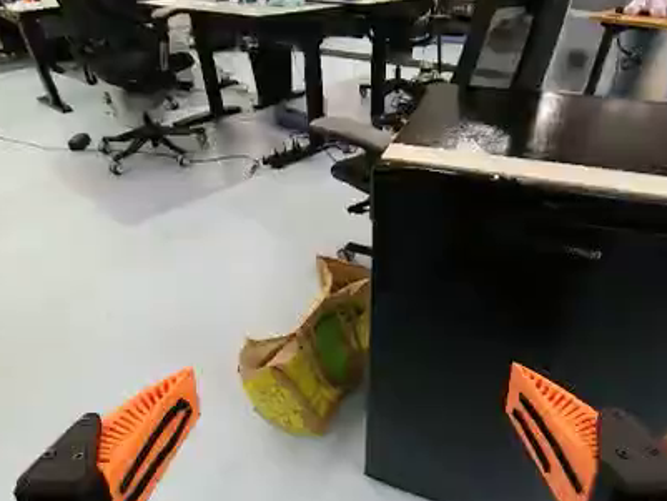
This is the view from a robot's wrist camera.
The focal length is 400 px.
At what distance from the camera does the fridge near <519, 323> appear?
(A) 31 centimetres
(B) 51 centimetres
(B) 51 centimetres
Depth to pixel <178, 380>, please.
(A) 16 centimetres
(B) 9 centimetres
(A) 16 centimetres
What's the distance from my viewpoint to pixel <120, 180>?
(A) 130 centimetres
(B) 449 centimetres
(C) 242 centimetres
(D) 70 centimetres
(C) 242 centimetres
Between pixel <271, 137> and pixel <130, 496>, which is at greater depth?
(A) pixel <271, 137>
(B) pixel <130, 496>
(A) pixel <271, 137>
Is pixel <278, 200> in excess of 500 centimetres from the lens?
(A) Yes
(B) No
(B) No
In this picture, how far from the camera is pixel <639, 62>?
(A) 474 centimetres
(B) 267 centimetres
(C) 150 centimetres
(B) 267 centimetres
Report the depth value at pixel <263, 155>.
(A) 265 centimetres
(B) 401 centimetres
(A) 265 centimetres
